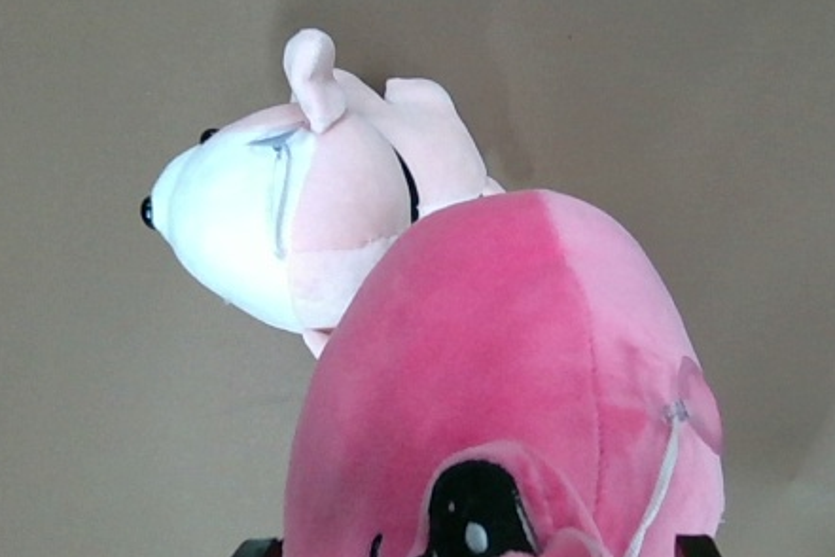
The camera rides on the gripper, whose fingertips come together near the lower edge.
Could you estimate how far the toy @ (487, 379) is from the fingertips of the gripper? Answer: 42 mm
